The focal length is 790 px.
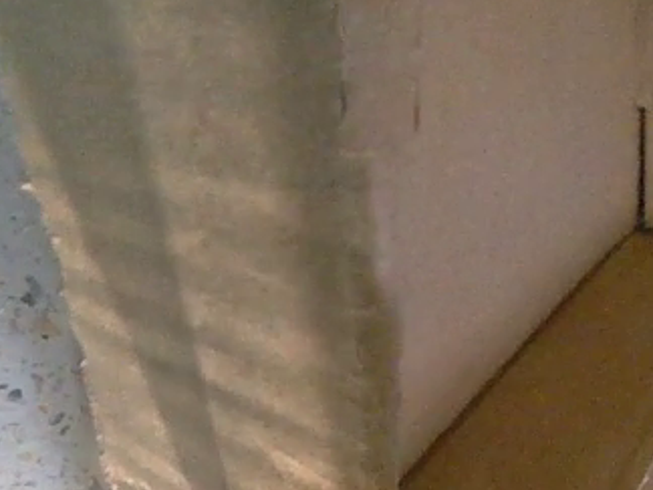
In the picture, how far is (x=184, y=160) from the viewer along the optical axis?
3.17 inches

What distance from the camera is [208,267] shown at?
0.08 meters

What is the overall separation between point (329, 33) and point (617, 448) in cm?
16.4

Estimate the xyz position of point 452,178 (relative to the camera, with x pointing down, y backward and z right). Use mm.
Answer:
(-16, -196, 31)

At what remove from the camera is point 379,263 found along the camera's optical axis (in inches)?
2.73

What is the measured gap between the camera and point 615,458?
191mm

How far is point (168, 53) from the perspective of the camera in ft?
0.26

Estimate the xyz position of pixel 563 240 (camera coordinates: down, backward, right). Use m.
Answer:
(-0.001, -0.262, 0.078)

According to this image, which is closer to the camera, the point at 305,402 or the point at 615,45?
the point at 305,402

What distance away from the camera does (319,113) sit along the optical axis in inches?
2.60

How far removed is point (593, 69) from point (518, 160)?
66 millimetres

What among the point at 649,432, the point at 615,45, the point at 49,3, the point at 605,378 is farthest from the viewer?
the point at 615,45

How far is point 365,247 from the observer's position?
68 mm

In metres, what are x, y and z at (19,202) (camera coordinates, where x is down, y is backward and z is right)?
(-0.006, -0.119, -0.047)

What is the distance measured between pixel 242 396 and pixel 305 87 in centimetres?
3.4

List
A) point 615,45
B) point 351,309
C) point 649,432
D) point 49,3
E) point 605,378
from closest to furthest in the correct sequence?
point 351,309 → point 49,3 → point 649,432 → point 605,378 → point 615,45

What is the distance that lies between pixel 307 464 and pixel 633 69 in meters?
0.27

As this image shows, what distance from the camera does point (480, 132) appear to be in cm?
20.7

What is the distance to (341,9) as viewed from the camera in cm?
6.3

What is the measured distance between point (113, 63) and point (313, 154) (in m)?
0.03

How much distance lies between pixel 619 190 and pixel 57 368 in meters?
0.24

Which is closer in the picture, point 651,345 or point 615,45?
point 651,345
